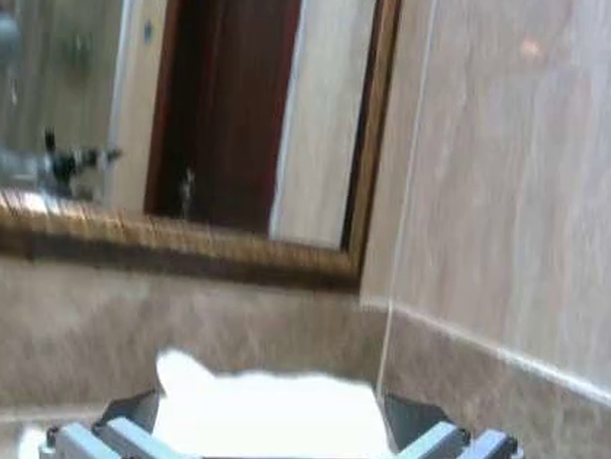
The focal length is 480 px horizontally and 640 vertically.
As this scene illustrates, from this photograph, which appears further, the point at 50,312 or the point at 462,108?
the point at 462,108

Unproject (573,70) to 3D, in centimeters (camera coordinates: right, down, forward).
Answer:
(30.2, -13.5, 58.5)

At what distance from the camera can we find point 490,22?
666 mm

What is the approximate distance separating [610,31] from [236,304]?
0.464 meters

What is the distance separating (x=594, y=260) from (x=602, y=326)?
0.175 ft

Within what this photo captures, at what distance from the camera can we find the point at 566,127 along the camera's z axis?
0.581 m

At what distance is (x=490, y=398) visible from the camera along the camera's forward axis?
57.9cm

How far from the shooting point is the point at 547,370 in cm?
54.4

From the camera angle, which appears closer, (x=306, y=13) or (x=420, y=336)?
(x=420, y=336)

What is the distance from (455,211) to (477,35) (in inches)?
7.12

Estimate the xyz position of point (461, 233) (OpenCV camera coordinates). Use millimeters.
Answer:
(200, 4, 652)

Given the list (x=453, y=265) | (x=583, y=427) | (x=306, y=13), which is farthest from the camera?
(x=306, y=13)

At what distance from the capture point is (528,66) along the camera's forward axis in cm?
62.2

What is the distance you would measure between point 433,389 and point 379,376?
0.235 ft

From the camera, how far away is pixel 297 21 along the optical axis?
37.45 inches

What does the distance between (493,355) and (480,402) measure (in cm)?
4.4

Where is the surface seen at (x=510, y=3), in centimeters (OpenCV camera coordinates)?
(25.9, -21.6, 64.8)

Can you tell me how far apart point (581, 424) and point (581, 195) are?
184 mm

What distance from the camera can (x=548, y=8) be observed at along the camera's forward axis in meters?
0.615

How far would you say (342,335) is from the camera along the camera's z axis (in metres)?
0.601

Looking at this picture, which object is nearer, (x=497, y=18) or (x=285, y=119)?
(x=497, y=18)

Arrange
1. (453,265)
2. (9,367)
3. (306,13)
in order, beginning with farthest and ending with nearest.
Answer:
(306,13), (453,265), (9,367)

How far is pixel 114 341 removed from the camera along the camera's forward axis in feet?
1.367
